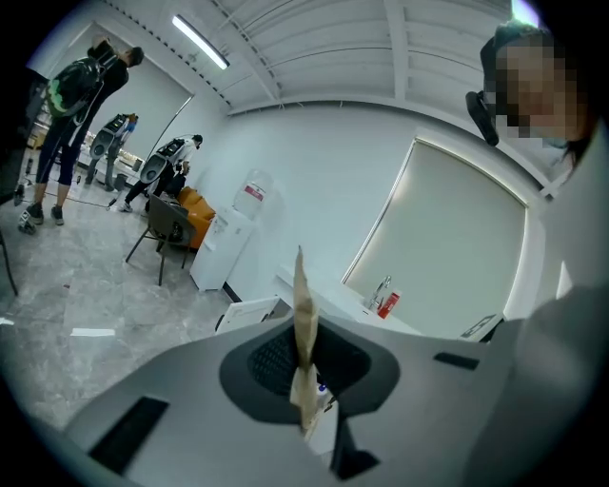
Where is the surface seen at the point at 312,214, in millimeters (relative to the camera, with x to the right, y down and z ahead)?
(76, -276, 1298)

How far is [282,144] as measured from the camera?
65.08 inches

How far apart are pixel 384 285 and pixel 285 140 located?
1982mm

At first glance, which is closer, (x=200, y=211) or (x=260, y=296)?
(x=260, y=296)

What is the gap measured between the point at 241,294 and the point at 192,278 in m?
0.563

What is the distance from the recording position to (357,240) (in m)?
1.138

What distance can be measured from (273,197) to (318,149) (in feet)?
2.420

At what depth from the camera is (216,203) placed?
1871 millimetres

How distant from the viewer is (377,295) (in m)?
0.893

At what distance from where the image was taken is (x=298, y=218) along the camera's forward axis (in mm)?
1335

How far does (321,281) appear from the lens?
972 millimetres

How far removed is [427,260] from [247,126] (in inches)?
129.03

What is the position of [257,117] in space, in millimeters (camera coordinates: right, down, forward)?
(-868, -2362, 2083)

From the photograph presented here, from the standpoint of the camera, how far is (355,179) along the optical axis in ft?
4.044

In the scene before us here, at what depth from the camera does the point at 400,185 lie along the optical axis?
1183mm

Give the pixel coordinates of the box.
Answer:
(303, 328)

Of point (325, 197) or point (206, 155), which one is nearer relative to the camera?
point (325, 197)
